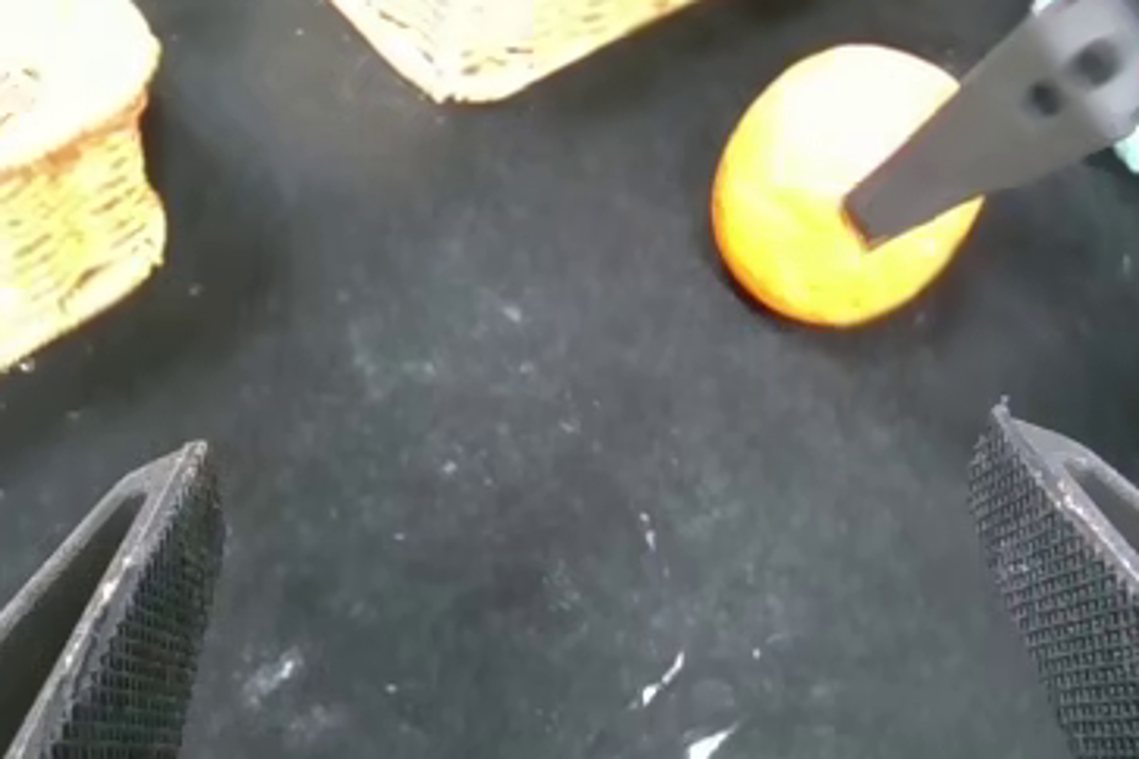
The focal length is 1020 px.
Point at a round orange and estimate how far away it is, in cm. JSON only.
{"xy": [842, 108], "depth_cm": 27.2}
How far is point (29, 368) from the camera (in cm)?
25.6
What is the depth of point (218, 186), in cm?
29.2
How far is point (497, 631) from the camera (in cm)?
25.4
